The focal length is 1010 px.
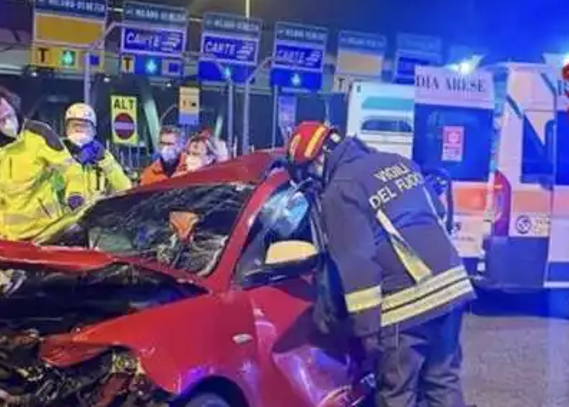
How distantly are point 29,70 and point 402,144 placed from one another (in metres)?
7.21

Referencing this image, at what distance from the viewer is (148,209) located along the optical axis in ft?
16.8

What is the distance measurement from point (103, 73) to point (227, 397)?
15075 mm

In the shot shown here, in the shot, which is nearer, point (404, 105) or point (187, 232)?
point (187, 232)

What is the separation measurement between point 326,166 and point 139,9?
45.5 ft

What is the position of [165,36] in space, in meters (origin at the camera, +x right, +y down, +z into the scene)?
(-2.13, -2.97, 18.20)

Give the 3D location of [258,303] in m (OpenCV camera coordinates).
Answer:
(-0.12, 0.45, 4.50)

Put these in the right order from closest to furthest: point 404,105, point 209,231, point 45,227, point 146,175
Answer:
point 209,231 < point 45,227 < point 146,175 < point 404,105

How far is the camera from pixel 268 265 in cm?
465

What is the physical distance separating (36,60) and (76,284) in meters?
12.6

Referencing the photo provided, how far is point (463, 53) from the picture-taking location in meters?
26.0

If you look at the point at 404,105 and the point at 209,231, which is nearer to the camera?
the point at 209,231

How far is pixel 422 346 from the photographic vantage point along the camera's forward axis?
15.4 feet

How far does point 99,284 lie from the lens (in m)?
4.38

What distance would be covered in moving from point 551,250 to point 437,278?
5176 mm

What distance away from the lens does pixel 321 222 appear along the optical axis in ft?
15.3

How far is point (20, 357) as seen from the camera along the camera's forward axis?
380 centimetres

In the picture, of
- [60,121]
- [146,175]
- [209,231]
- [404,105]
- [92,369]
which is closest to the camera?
[92,369]

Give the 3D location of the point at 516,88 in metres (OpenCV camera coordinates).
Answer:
(2.15, -1.06, 9.53)

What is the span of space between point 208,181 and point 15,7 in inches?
769

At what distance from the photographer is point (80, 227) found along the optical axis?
17.1ft

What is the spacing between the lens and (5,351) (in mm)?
3853

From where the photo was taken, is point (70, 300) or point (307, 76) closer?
point (70, 300)
